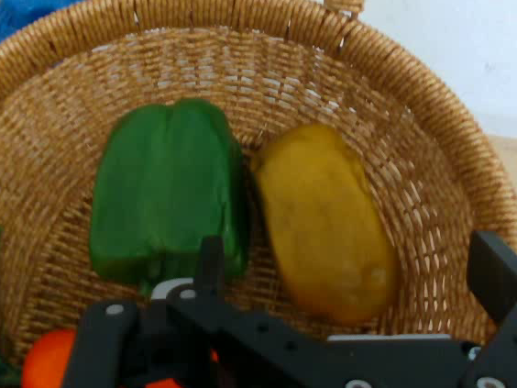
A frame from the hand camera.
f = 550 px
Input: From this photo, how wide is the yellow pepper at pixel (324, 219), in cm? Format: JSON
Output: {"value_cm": 4.7}
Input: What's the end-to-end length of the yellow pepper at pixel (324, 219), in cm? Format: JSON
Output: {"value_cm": 8.9}
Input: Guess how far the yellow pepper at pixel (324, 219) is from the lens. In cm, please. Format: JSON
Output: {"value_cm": 23.1}
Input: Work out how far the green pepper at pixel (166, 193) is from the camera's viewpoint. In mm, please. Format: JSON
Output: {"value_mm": 225}
